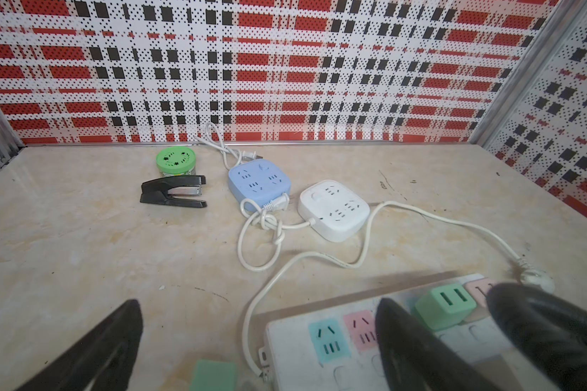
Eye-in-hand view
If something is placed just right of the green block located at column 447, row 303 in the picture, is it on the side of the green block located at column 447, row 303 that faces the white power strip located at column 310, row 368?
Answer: No
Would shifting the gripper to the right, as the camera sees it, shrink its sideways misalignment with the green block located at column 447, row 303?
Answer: Yes
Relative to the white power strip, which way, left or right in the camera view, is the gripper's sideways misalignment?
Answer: Left
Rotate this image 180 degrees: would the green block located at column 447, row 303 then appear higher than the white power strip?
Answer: No
